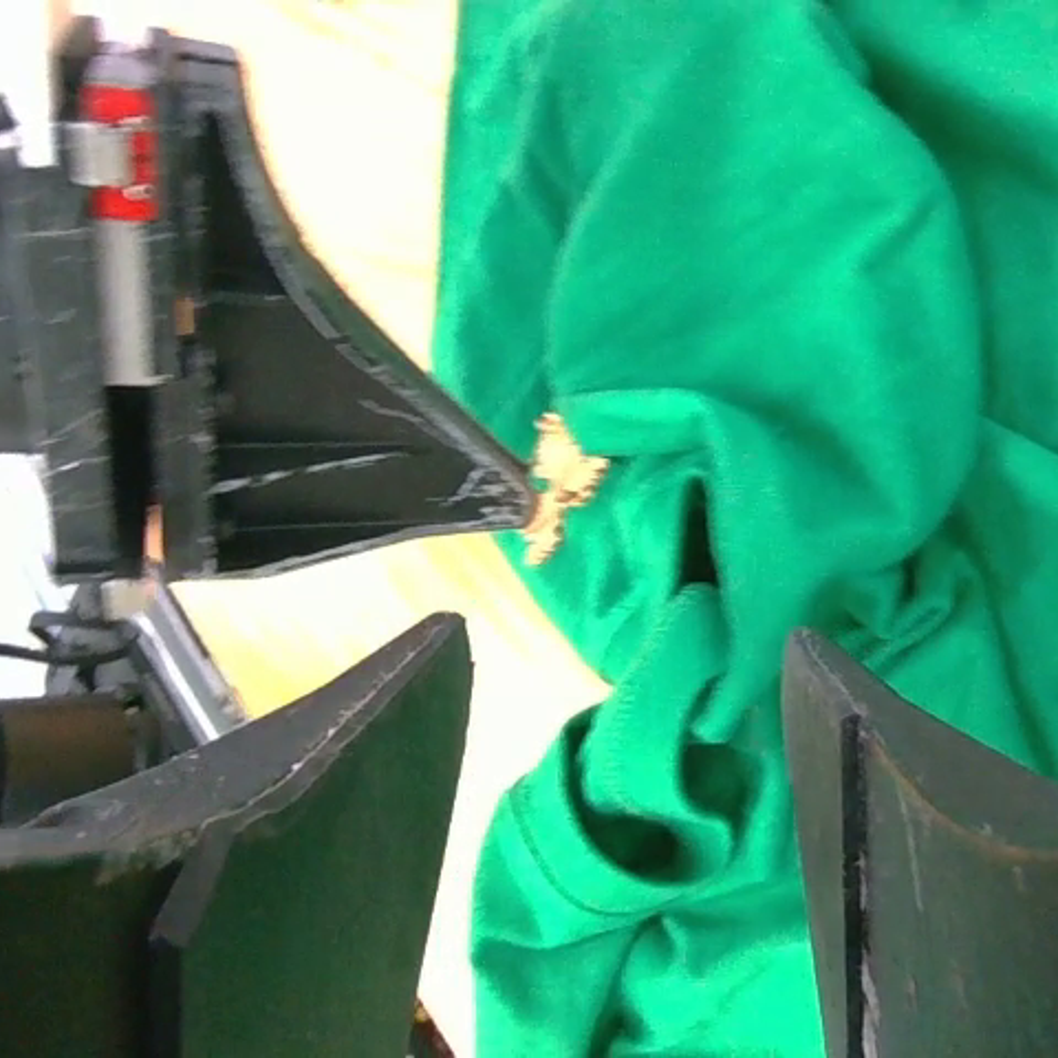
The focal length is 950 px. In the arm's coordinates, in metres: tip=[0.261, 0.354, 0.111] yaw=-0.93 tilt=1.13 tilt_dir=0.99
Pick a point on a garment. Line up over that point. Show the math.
Garment: pixel (1050, 314)
Going straight down, the gripper lands at: (766, 640)
Gap right in the picture ≈ 0.047 m
Gap up in the picture ≈ 0.067 m
Picture right, in the arm's axes = (cos(yaw), sin(yaw)) = (cos(-0.93), sin(-0.93)) = (0.598, -0.802)
Picture up, in the arm's axes = (-sin(yaw), cos(yaw)) = (0.802, 0.598)
Move = gap right × picture right + gap up × picture up = 0.047 × (0.598, -0.802) + 0.067 × (0.802, 0.598) = (0.082, 0.002) m
Target = tip + move = (0.261, 0.354) + (0.082, 0.002) = (0.343, 0.356) m
Distance to move = √(0.082² + 0.002²) = 0.082 m
Already lined up (within 0.02 m)? 0.082 ≥ 0.02, so no
